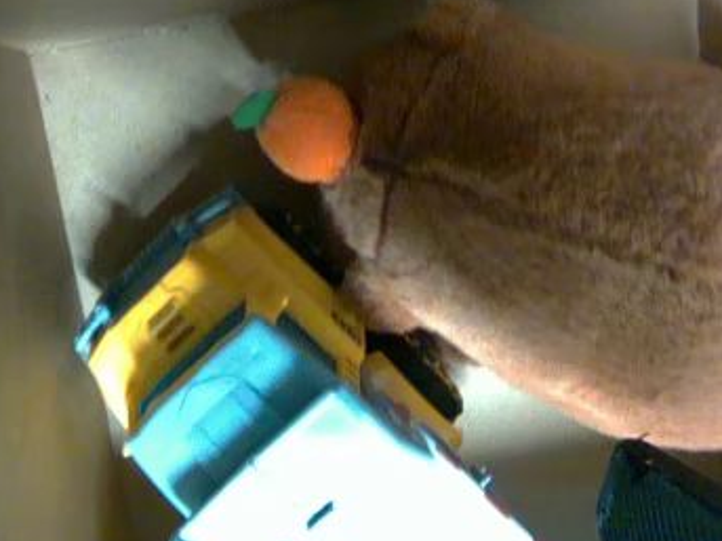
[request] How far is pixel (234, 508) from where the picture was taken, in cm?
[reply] ~12.2 cm
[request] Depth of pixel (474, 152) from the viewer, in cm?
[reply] ~12.5 cm
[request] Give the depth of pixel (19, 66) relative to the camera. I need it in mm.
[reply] ~157 mm
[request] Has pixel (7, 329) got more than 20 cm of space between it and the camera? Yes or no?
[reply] No
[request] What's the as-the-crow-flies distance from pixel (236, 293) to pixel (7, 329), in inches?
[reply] ~1.8 in
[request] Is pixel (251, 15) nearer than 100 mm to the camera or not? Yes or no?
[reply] No
